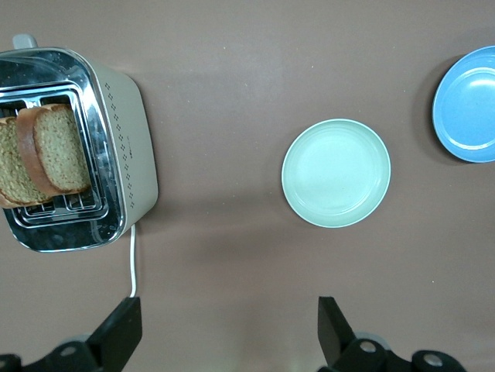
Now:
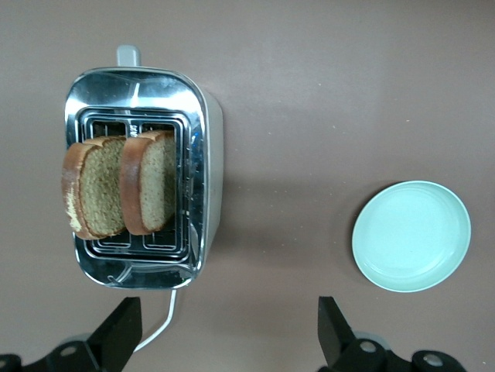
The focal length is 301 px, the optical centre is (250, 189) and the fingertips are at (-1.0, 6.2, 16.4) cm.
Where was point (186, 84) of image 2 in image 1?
[70, 56]
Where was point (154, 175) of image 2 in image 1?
[58, 141]
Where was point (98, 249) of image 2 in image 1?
[28, 219]
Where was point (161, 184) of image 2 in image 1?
[71, 151]
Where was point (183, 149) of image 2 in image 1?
[82, 116]
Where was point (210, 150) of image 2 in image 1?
[108, 113]
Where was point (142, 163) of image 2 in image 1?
[37, 128]
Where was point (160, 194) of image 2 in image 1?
[71, 160]
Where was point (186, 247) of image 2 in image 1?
[105, 204]
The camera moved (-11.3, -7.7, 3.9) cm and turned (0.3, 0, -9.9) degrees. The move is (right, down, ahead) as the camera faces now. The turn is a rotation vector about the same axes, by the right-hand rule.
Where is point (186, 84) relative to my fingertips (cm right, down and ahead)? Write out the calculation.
Match in image 1: (70, 56)
Lens distortion: small
With the camera's turn undone = (70, 56) rotated by (-0.3, 0, 9.9) degrees = (96, 29)
Parallax in x = 96 - 186 = -90 px
Pixels from centre = 96 - 250 = -154 px
Depth = (focal length * move right - pixels from centre * move ahead) / parallax = (301 * (-11.3) - (-154) * 3.9) / (-90) = (-3401.3 - (-600.6)) / (-90) = -2800.7 / (-90) = 31.1 cm
Right of the camera = (x - centre x) * depth / focal length = (186 - 250) * 31.1 / 301 = -6.6 cm
Down from the camera = (y - centre y) * depth / focal length = (84 - 189) * 31.1 / 301 = -10.8 cm
From the fingertips = (right, down, depth) - fingertips = (-6.6, -10.8, 31.1) - (-1.0, 6.2, 16.4) = (-5.6, -17.0, 14.7) cm
Between the fingers? no
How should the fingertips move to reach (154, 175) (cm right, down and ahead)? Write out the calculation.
Match in image 1: (58, 141)
Lens distortion: small
With the camera's turn undone = (58, 141) rotated by (-0.3, 0, 9.9) degrees = (69, 110)
Parallax in x = 69 - 154 = -85 px
Pixels from centre = 69 - 250 = -181 px
Depth = (focal length * move right - pixels from centre * move ahead) / parallax = (301 * (-11.3) - (-181) * 3.9) / (-85) = (-3401.3 - (-705.9)) / (-85) = -2695.4 / (-85) = 31.7 cm
Right of the camera = (x - centre x) * depth / focal length = (154 - 250) * 31.7 / 301 = -10.1 cm
Down from the camera = (y - centre y) * depth / focal length = (175 - 189) * 31.7 / 301 = -1.5 cm
From the fingertips = (right, down, depth) - fingertips = (-10.1, -1.5, 31.7) - (-1.0, 6.2, 16.4) = (-9.1, -7.7, 15.3) cm
Between the fingers? no
